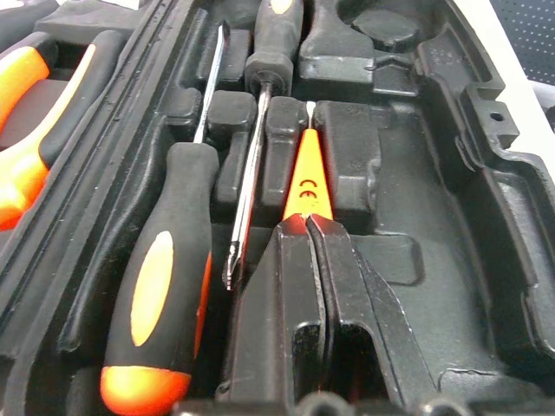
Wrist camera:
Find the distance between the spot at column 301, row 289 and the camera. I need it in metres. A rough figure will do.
0.07 m
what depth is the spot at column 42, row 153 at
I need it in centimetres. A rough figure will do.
11 cm
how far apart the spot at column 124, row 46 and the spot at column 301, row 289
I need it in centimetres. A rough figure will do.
13 cm
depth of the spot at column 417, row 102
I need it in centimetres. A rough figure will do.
15 cm
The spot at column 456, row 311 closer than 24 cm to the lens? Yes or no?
yes
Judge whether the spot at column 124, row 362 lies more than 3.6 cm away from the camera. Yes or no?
yes
